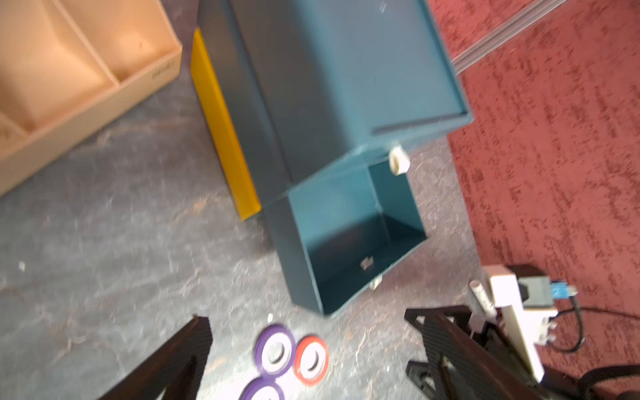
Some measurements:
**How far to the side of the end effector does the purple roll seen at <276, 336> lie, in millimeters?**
left: 51 mm

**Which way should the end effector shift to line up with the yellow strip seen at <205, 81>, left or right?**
left

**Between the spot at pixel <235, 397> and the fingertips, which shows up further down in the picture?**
the spot at pixel <235, 397>

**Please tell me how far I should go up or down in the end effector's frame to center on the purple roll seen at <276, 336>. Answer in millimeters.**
down: 189 mm

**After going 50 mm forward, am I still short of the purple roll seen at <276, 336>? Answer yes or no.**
yes

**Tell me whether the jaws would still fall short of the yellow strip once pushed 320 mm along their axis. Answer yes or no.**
no

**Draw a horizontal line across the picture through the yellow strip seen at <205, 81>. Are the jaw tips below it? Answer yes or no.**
yes

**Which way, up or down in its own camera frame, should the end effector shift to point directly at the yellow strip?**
up

